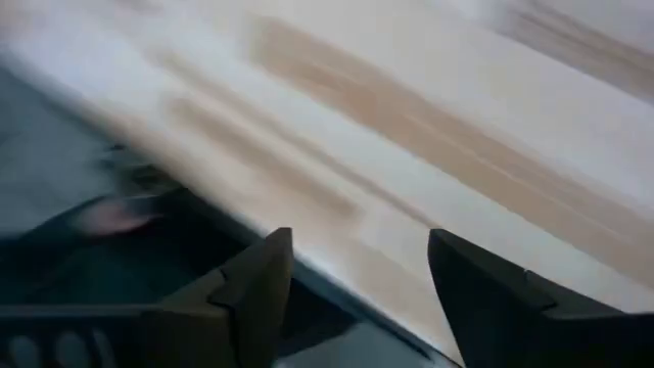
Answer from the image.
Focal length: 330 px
farther-by the spot at [114, 100] vs the spot at [452, 153] (centimeters) = 14
the spot at [606, 122] depth from viewpoint (centimeters) = 19
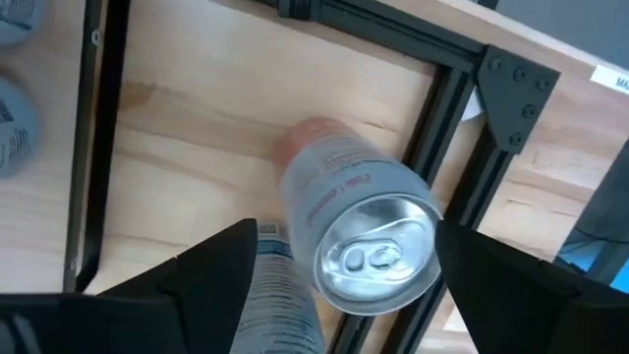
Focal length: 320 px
the spot at [432, 332] depth from viewpoint (centimeters) = 29
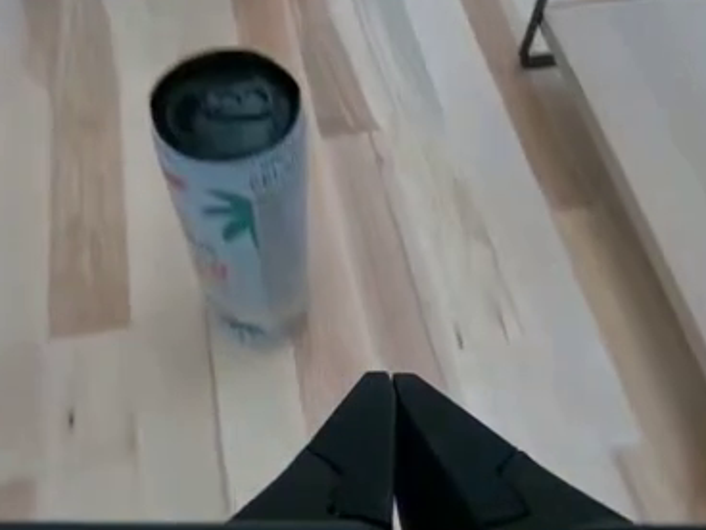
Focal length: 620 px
the spot at [187, 137] depth from viewpoint (centimeters) = 22
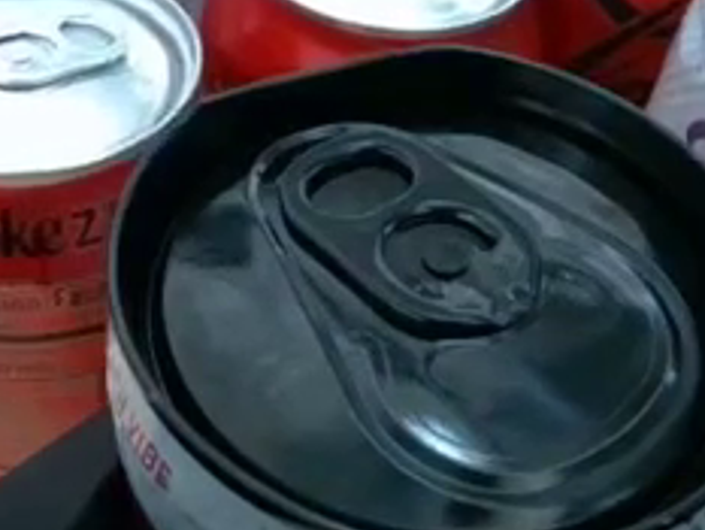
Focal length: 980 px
the spot at [355, 331] depth from viewpoint (centimeters) = 8
